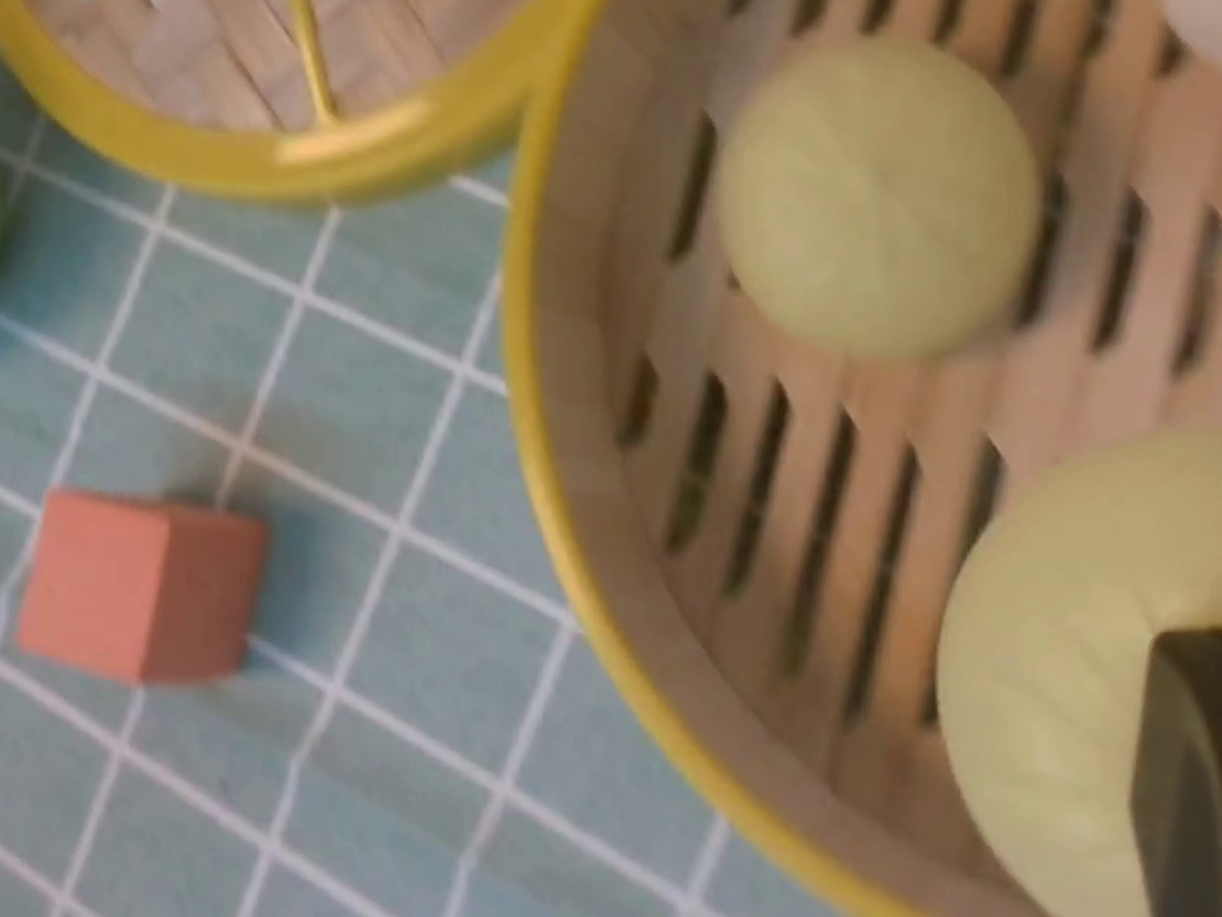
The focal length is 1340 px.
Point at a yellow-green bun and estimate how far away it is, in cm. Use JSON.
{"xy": [880, 184], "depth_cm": 22.2}
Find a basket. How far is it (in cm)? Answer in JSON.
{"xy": [767, 481], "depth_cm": 26.2}
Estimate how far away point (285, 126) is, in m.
0.33
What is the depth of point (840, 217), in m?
0.22
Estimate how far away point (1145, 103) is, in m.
0.24
